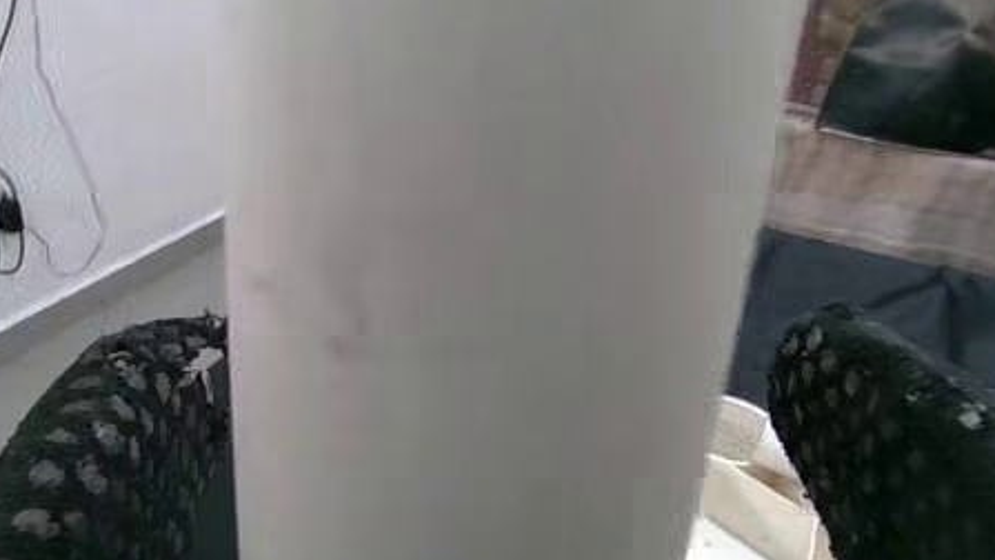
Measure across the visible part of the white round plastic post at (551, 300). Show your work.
True span ≈ 4.1 cm
Edges: (229, 300), (740, 300)
Span in the image = 740 - 229 = 511 px
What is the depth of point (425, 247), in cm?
5.8
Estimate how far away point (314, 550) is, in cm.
6.9
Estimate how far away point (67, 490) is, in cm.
6.7
